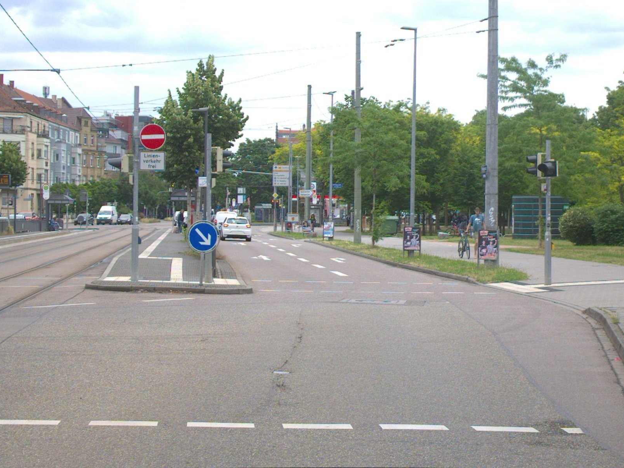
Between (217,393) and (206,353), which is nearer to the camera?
(217,393)

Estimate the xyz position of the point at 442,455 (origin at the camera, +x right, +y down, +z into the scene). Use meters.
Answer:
(0.86, 1.44, 8.76)

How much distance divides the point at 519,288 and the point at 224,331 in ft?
47.8

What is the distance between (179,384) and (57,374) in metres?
1.35

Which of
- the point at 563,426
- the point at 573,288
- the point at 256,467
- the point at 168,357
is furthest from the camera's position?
the point at 573,288

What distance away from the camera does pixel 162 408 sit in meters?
10.6

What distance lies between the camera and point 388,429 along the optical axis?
990 centimetres

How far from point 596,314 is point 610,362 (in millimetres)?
8141

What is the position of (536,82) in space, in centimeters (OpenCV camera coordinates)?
(999, -667, 5925)

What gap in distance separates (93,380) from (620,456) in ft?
17.3

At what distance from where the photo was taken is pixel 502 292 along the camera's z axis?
30.4 metres

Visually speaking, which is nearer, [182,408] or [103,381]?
[182,408]

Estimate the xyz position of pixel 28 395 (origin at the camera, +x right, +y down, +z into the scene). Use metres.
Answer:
(-2.40, 1.36, 11.37)

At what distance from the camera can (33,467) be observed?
26.3ft

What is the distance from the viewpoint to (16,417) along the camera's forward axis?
10.1m

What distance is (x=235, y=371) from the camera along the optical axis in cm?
1344

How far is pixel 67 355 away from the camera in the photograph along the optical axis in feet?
47.7

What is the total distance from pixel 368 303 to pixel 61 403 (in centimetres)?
1512

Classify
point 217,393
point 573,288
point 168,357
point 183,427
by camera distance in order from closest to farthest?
point 183,427 < point 217,393 < point 168,357 < point 573,288

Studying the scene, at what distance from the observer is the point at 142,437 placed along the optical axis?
926 centimetres

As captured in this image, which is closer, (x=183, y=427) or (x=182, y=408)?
(x=183, y=427)

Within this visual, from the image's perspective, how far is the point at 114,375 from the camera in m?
13.0

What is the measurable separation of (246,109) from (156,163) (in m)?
13.7
